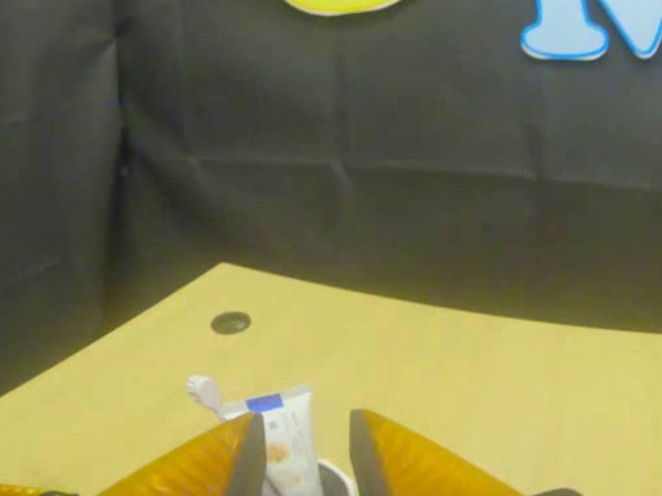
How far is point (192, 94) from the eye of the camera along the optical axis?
29.08 inches

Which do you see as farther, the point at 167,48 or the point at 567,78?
the point at 167,48

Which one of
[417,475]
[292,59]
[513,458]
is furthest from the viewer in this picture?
[292,59]

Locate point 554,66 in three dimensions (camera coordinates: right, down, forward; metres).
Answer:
(0.295, -0.262, 0.449)

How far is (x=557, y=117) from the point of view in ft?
1.56

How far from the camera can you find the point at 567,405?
34.7 cm

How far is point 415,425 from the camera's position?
1.158ft

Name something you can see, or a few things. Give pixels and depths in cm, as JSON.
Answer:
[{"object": "toothpaste", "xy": [290, 449], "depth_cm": 19.4}]

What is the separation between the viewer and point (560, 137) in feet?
1.59

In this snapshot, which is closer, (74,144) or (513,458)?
(513,458)

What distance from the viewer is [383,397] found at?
39.2 centimetres

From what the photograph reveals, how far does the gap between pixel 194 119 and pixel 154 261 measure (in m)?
0.39

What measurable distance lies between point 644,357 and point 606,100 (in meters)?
0.36

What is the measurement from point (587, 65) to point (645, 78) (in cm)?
8.4

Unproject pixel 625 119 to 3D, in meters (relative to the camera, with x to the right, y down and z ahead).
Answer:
(0.382, -0.180, 0.425)

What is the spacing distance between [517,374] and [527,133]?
346 mm

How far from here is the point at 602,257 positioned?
508 millimetres

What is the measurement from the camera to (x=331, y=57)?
59.5cm
